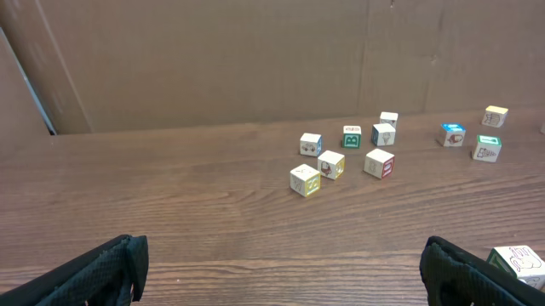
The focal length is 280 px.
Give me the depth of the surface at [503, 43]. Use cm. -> Roughly 55 cm from the viewpoint.
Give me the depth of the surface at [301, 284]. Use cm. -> Roughly 27 cm from the viewpoint.
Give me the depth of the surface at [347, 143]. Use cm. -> Roughly 50 cm from the viewpoint.
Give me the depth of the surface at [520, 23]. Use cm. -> Roughly 53 cm from the viewpoint.
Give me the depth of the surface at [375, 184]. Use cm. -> Roughly 40 cm from the viewpoint.
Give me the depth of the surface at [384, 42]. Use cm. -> Roughly 55 cm from the viewpoint.
